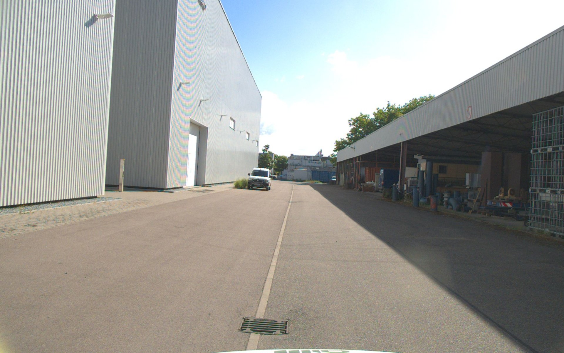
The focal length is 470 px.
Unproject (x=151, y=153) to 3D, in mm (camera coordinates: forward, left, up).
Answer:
(26120, 7445, 1058)

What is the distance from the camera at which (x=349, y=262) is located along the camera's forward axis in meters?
8.56

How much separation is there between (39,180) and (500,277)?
11594mm

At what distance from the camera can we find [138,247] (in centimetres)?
866

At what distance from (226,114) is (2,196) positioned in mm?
35124

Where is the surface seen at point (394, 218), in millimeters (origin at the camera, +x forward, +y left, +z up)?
(18022, -4107, -1628)

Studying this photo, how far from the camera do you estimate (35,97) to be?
41.5 feet

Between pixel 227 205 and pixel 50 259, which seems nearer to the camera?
pixel 50 259

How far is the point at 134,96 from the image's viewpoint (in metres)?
26.1

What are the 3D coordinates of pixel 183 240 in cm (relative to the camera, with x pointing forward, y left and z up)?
(995, 216, -133)

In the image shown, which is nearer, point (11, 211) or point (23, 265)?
point (23, 265)

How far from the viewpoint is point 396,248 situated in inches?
401

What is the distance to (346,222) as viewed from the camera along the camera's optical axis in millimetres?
16075

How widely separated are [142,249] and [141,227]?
114 inches

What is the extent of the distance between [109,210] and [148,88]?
44.5 feet

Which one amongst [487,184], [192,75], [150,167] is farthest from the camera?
[192,75]

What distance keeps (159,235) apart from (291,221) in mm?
6124

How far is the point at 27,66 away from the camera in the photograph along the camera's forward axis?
40.0ft

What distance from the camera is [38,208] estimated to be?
12891mm

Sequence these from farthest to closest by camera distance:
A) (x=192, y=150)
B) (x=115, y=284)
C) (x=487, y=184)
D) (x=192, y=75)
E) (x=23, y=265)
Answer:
(x=192, y=150), (x=192, y=75), (x=487, y=184), (x=23, y=265), (x=115, y=284)

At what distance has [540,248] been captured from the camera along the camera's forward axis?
11.1 metres

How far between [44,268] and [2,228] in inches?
144

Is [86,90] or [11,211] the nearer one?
[11,211]
